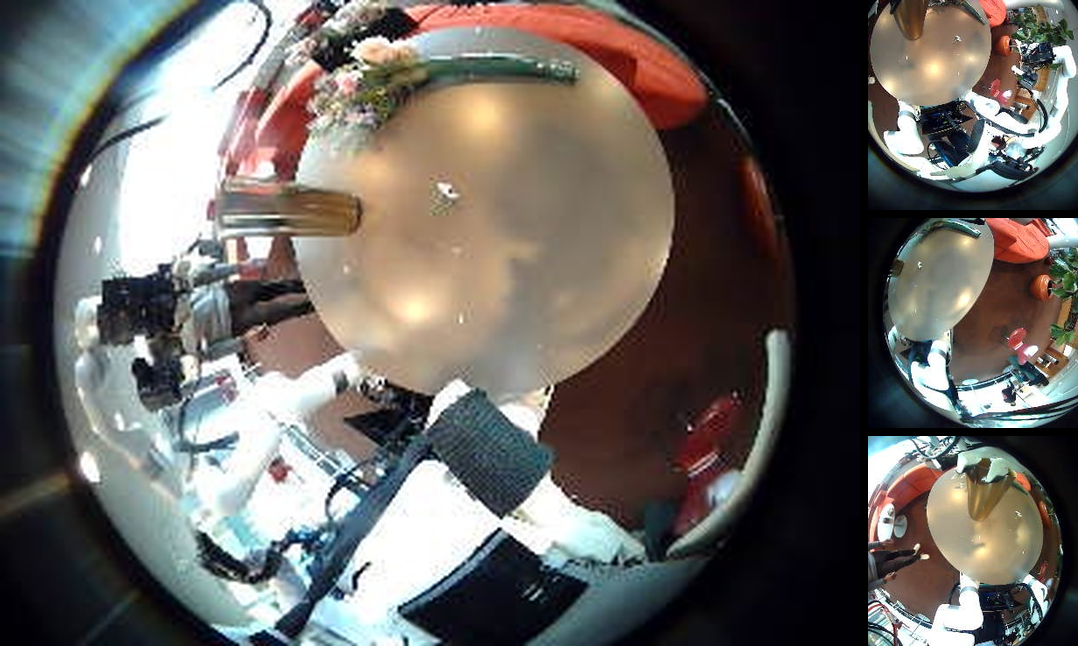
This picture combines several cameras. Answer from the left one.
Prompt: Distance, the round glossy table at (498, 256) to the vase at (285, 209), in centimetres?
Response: approx. 36.3 cm

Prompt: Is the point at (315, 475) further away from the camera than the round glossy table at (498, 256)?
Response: yes

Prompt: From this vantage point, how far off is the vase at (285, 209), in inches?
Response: approx. 10.8 in

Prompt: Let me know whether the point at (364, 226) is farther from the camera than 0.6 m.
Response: no

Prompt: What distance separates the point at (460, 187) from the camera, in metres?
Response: approx. 0.301 m

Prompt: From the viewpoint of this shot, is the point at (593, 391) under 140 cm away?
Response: yes

